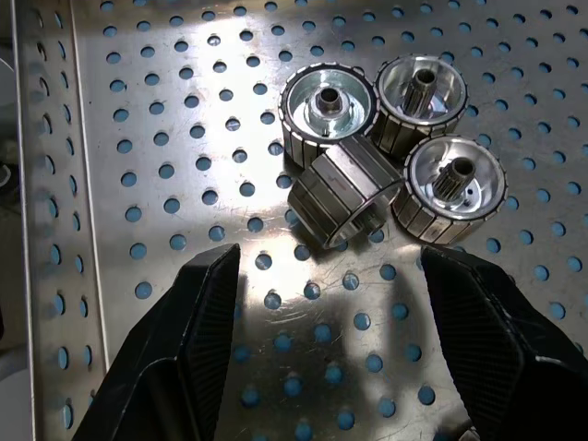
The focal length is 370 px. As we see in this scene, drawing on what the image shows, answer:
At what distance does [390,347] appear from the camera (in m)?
0.13

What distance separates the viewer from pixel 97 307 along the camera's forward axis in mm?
126

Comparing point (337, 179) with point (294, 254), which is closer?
point (337, 179)

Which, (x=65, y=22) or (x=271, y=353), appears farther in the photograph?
(x=65, y=22)

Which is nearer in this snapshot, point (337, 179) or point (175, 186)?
point (337, 179)

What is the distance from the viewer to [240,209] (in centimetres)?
14.1

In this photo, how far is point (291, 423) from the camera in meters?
0.12

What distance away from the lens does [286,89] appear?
13.3 cm

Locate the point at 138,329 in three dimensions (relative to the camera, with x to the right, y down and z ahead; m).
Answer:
(-0.029, 0.020, 0.067)

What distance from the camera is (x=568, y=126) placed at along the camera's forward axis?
0.524 ft

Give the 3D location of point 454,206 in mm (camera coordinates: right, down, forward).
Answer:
(55, -5, 124)

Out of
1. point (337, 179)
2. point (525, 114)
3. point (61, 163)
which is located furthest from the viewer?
point (525, 114)

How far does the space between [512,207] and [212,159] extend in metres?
0.12

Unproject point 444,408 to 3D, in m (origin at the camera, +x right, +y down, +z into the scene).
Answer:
(0.050, 0.063, 0.121)

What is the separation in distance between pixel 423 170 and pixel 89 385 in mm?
133

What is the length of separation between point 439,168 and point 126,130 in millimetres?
124

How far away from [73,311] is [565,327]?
0.568ft

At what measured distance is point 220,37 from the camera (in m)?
0.17

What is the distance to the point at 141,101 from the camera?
0.506 feet

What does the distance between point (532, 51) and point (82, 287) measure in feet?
0.72

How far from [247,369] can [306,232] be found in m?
0.05

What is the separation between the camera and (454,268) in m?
0.09

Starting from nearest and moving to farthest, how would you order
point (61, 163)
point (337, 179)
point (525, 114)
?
1. point (337, 179)
2. point (61, 163)
3. point (525, 114)
